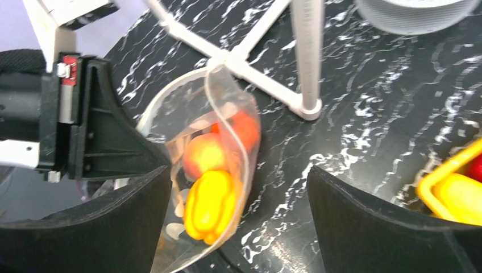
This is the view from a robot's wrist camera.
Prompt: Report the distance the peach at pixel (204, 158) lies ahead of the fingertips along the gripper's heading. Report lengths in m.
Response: Estimated 0.112 m.

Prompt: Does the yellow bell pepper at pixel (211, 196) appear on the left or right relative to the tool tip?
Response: The yellow bell pepper at pixel (211, 196)? left.

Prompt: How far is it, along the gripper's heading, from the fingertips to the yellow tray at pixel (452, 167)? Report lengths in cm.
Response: 8.6 cm.

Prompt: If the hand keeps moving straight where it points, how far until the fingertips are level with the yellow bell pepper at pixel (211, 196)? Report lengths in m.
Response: Around 0.059 m forward.

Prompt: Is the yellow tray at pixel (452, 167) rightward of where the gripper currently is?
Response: Yep

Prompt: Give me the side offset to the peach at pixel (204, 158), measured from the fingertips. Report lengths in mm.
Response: From here, 46 mm to the left.

